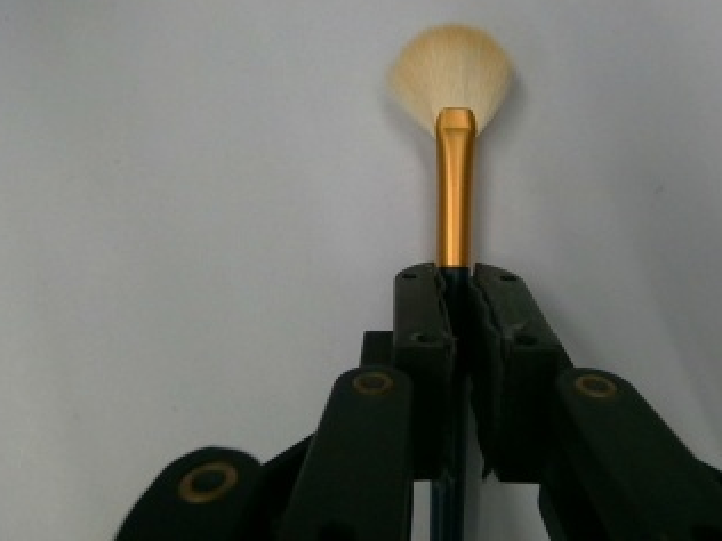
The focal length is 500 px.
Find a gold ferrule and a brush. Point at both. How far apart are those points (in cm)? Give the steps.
Gold ferrule: at (455, 117), depth ≈ 8.9 cm
Brush: at (448, 78), depth ≈ 9.1 cm
Offset in the image plane ≈ 0.8 cm
Depth offset = 9.1 - 8.9 = 0.2 cm
Straight-line distance = √(offset in the image plane² + depth offset²) = √(0.8² + 0.2²) = 0.8 cm
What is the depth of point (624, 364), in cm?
10.8
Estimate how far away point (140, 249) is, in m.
0.120
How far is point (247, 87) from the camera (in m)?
0.125
